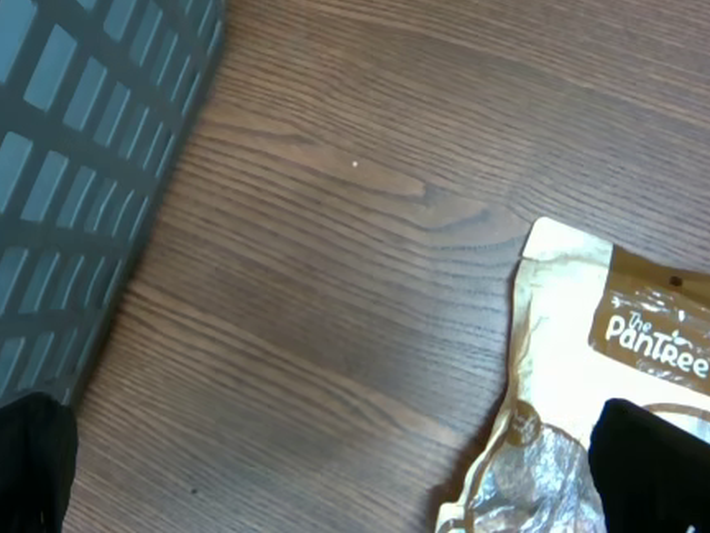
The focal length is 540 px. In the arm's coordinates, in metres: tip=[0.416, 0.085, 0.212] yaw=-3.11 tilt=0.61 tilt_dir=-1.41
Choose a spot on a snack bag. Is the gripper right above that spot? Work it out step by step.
Snack bag: pixel (658, 336)
Spot straight below the gripper: (354, 350)
Gap right in the image ≈ 0.157 m
Gap up in the image ≈ 0.010 m
Image right, in the arm's axes = (cos(yaw), sin(yaw)) = (cos(-3.11), sin(-3.11)) = (-1.000, -0.032)
Image up, in the arm's axes = (-sin(yaw), cos(yaw)) = (0.032, -1.000)
Move = gap right · image right + gap up · image up = 0.157 · (-1.000, -0.032) + 0.010 · (0.032, -1.000) = (-0.157, -0.015) m
Goal = tip + move = (0.416, 0.085) + (-0.157, -0.015) = (0.259, 0.070) m
Distance to move = √((-0.157)² + (-0.015)²) = 0.158 m
Lined up (within 0.02 m)? 0.158 ≥ 0.02, so no
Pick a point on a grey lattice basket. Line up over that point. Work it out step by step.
Grey lattice basket: pixel (4, 58)
Spot straight below the gripper: (354, 350)
Gap right in the image ≈ -0.094 m
Gap up in the image ≈ 0.092 m
Image right, in the arm's axes = (cos(yaw), sin(yaw)) = (cos(-3.11), sin(-3.11)) = (-1.000, -0.032)
Image up, in the arm's axes = (-sin(yaw), cos(yaw)) = (0.032, -1.000)
Move = gap right · image right + gap up · image up = -0.094 · (-1.000, -0.032) + 0.092 · (0.032, -1.000) = (0.097, -0.089) m
Goal = tip + move = (0.416, 0.085) + (0.097, -0.089) = (0.513, -0.004) m
Distance to move = √(0.097² + (-0.089)²) = 0.132 m
Lined up already (within 0.02 m)? 0.132 ≥ 0.02, so no
